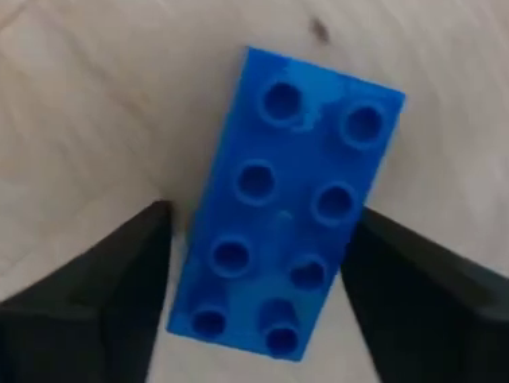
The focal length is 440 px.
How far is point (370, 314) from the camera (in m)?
0.085
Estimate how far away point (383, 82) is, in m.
0.099
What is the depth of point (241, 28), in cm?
9.3
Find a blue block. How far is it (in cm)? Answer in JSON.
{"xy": [311, 119], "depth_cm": 7.8}
